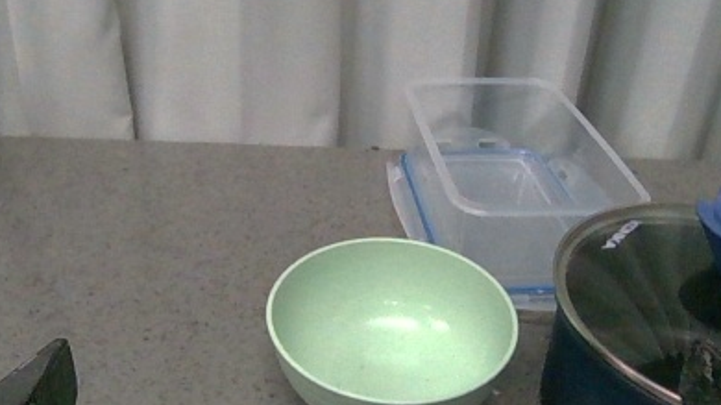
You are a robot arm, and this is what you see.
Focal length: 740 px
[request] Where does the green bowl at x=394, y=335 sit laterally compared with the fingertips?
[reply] 4.6 centimetres right, roughly.
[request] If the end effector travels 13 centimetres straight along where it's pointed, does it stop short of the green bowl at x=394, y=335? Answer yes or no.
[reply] yes
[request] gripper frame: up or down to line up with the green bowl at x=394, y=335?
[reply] Shift down.
